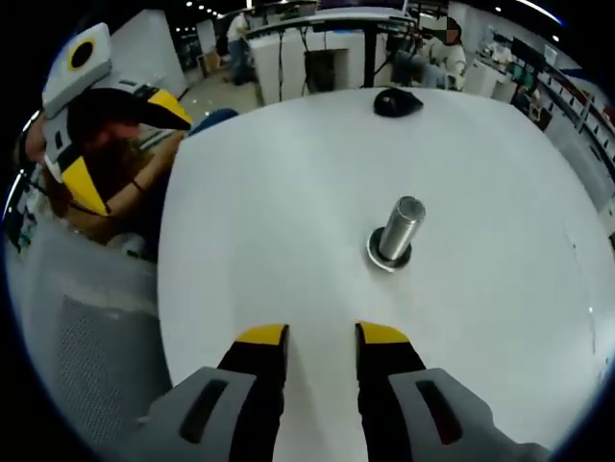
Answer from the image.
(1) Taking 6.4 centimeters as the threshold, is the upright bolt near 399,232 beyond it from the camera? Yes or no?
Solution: Yes
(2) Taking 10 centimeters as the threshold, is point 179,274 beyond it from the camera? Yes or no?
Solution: Yes
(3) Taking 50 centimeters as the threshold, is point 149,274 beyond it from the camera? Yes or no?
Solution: No
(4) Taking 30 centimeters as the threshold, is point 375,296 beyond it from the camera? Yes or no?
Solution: No
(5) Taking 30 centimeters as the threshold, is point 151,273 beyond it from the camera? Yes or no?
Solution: No
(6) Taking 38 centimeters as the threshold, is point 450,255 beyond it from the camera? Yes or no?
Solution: No
